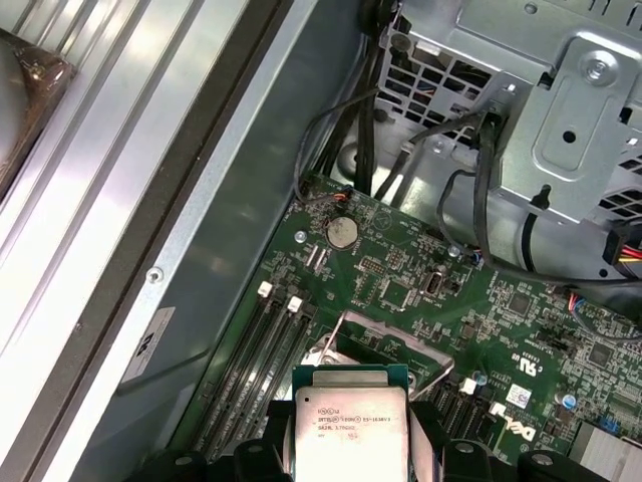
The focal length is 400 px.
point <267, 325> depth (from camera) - 10.0 inches
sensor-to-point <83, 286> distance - 11.2 inches
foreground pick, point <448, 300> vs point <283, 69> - point <283, 69>
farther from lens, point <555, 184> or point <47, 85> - point <47, 85>
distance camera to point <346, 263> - 10.3 inches
